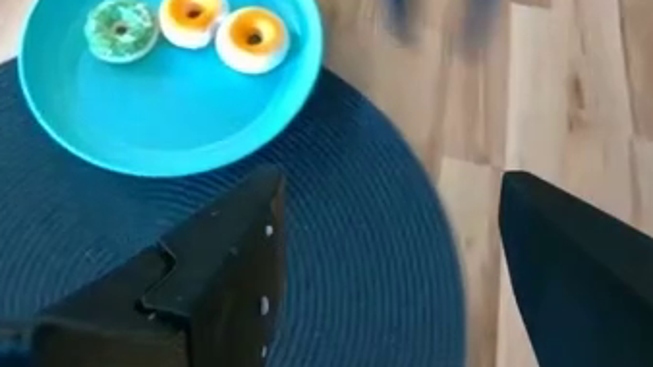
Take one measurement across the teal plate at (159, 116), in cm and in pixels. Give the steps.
True size ≈ 20.3 cm
Edges: (20, 51), (321, 51)
Size in pixels = 321 - 20 = 301 px
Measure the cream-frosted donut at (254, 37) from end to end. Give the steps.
True size ≈ 5.1 cm
Edges: (215, 41), (288, 41)
Size in pixels = 288 - 215 = 73 px
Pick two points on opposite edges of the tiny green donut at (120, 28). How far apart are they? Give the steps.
True size ≈ 4.7 cm
Edges: (87, 39), (154, 20)
Size in pixels = sqrt((154 - 87)^2 + (39 - 20)^2) = 70 px
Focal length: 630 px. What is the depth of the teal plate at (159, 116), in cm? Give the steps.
Distance = focal length * true size / size in pixels = 630 * 20.3 / 301 = 42.5 cm
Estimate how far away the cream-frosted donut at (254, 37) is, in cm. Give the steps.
Distance = focal length * true size / size in pixels = 630 * 5.1 / 73 = 44.0 cm
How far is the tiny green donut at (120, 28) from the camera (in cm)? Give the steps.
Distance = focal length * true size / size in pixels = 630 * 4.7 / 70 = 42.3 cm
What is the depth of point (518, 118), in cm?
46.0
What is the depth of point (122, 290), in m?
0.064
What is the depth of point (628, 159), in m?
0.452
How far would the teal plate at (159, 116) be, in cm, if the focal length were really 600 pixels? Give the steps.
Distance = focal length * true size / size in pixels = 600 * 20.3 / 301 = 40.5 cm
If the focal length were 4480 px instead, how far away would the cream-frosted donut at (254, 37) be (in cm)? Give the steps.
Distance = focal length * true size / size in pixels = 4480 * 5.1 / 73 = 313.0 cm
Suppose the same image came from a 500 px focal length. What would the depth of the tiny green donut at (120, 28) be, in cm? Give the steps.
Distance = focal length * true size / size in pixels = 500 * 4.7 / 70 = 33.6 cm
